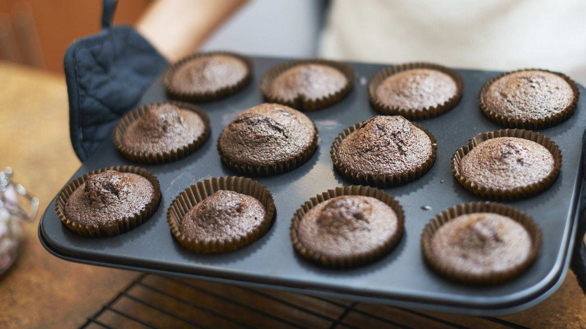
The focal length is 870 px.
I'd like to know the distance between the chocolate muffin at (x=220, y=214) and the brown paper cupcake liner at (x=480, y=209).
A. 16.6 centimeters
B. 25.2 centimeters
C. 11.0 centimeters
A.
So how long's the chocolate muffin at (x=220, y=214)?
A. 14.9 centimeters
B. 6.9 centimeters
B.
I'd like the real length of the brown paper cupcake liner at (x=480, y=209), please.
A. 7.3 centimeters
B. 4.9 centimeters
A.
